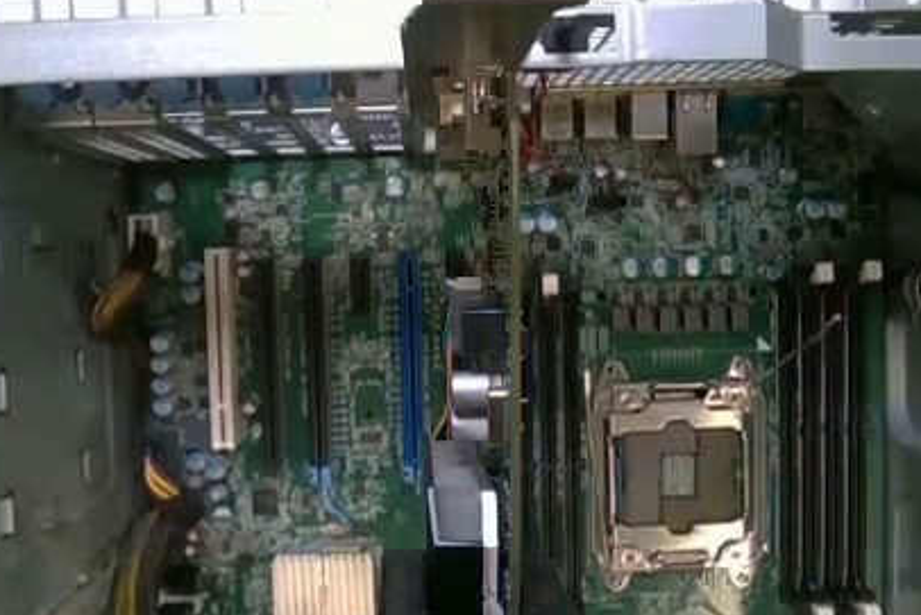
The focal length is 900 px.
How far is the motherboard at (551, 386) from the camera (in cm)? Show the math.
True size ≈ 31.7 cm
Edges: (151, 382), (881, 390)
Size in the image = √((881 − 151)² + (390 − 382)²) = 730 px
Depth = focal length × true size ÷ size in the image = 900 × 31.7 ÷ 730 = 39.1 cm
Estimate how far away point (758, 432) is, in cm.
39.0
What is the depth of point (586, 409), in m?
0.387
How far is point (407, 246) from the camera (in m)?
0.387
